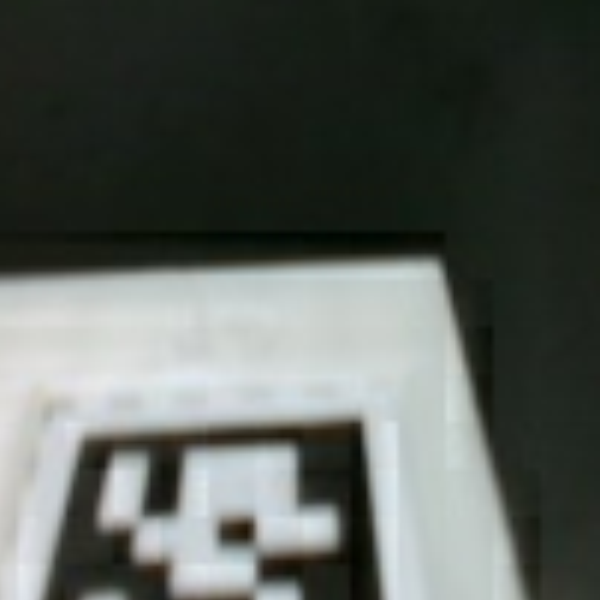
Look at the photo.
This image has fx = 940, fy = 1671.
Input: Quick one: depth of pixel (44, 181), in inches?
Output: 4.0 in
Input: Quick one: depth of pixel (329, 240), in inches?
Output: 4.2 in
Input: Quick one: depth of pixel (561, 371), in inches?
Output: 4.4 in
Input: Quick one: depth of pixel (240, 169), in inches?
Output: 4.1 in
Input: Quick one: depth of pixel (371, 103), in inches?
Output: 4.1 in
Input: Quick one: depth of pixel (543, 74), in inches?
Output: 4.2 in
